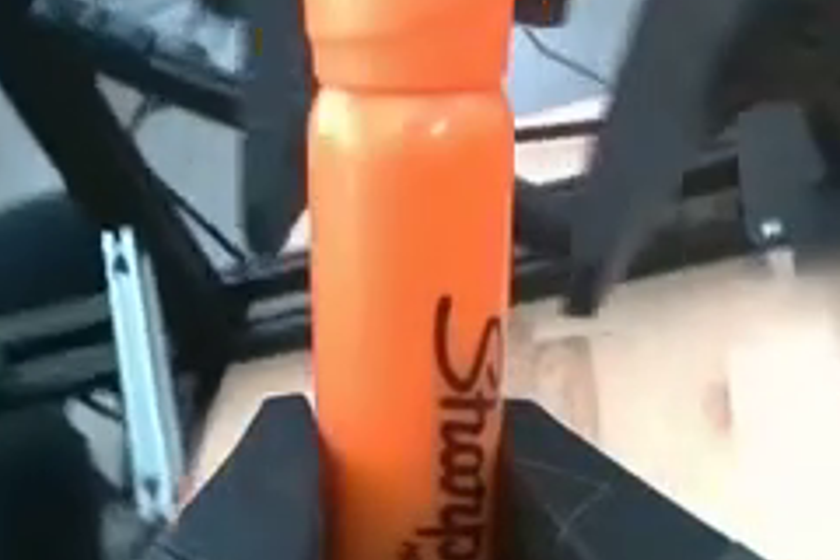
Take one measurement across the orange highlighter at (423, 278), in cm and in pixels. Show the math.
Actual span ~ 1.5 cm
Endpoints: (313, 278), (509, 278)
Span in the image = 509 - 313 = 196 px
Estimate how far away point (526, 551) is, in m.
0.085
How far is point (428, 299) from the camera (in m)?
0.086
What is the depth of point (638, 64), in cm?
15.3
